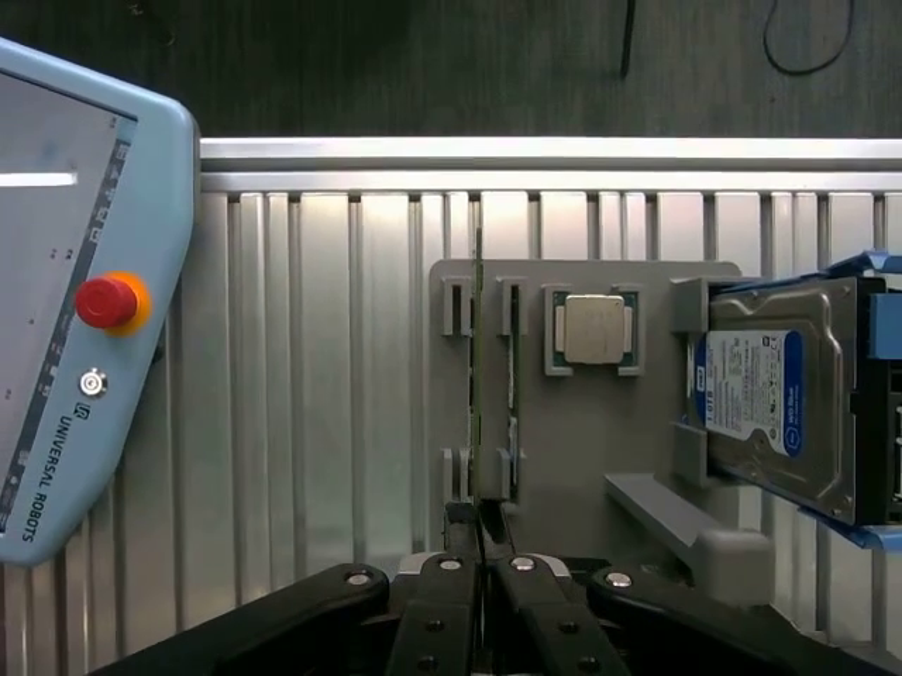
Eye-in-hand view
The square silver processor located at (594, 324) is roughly 4.1cm across.
